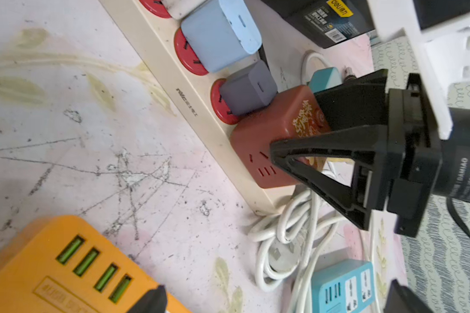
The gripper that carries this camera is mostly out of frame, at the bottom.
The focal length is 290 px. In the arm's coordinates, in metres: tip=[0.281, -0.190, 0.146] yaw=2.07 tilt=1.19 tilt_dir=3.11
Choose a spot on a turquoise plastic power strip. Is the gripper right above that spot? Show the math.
Turquoise plastic power strip: at (341, 283)
Going straight down, the gripper lands at: (128, 300)
Gap right in the image ≈ 0.247 m
Gap up in the image ≈ 0.013 m
Image right, in the arm's axes = (cos(yaw), sin(yaw)) = (cos(2.07), sin(2.07)) = (-0.479, 0.878)
Image up, in the arm's axes = (-sin(yaw), cos(yaw)) = (-0.878, -0.479)
Move = gap right * image right + gap up * image up = 0.247 * (-0.479, 0.878) + 0.013 * (-0.878, -0.479) = (-0.130, 0.211) m
Goal = tip + move = (0.281, -0.190) + (-0.130, 0.211) = (0.151, 0.021) m
Distance to move = sqrt((-0.130)^2 + 0.211^2) = 0.248 m
Lined up (within 0.02 m)? 0.248 >= 0.02, so no
